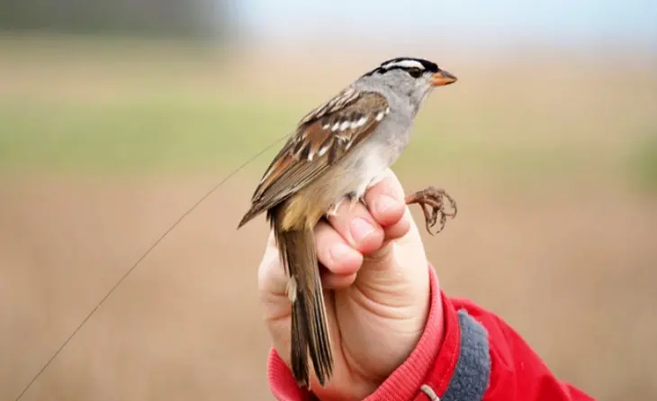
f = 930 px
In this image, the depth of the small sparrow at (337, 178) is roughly 37.2 centimetres.
